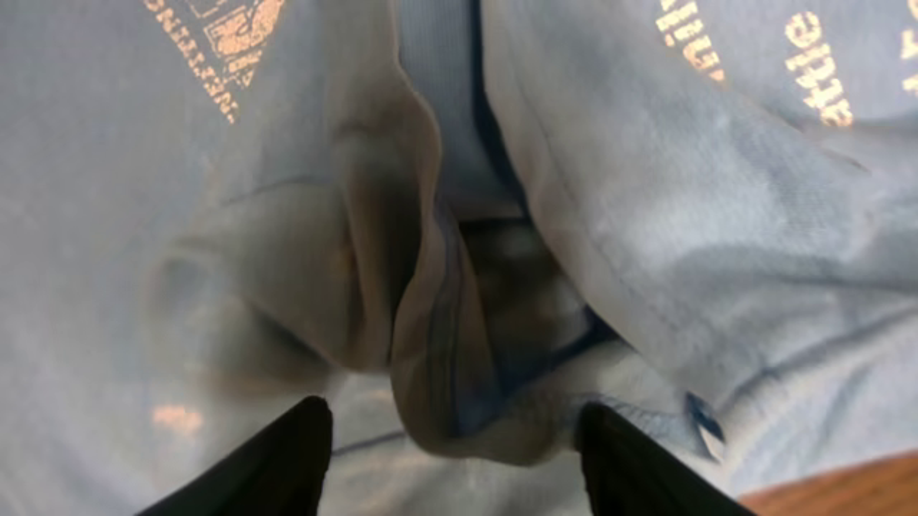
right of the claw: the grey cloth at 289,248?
No.
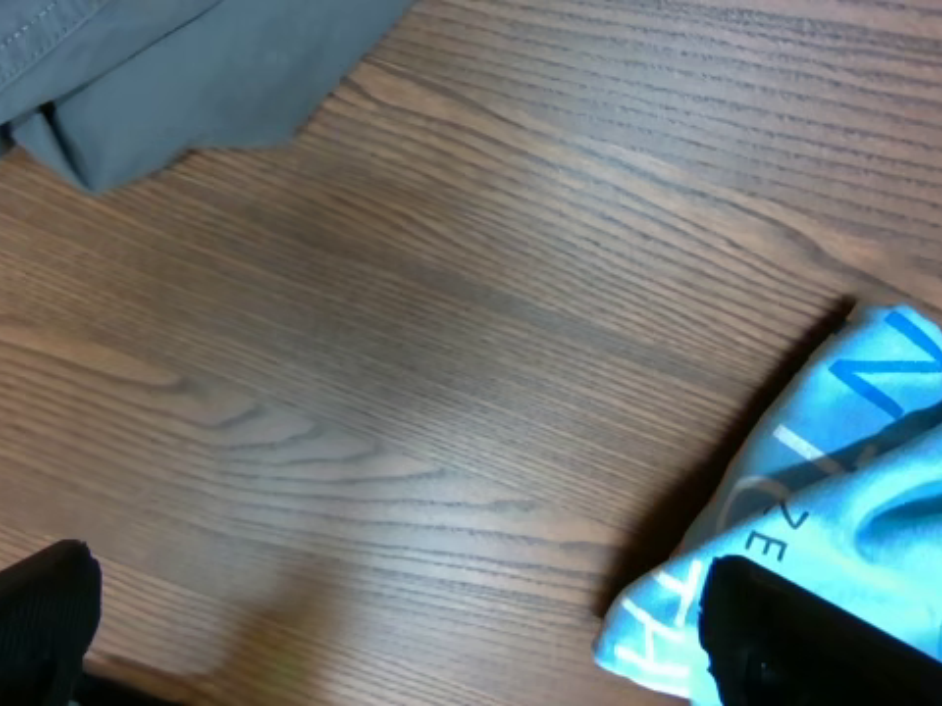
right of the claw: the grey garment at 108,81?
No.
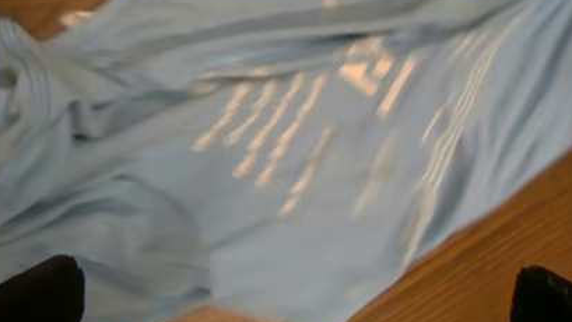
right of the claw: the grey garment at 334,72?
Yes.
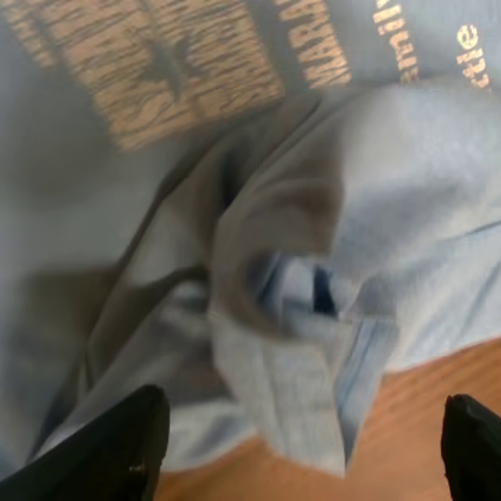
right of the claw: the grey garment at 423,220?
Yes.
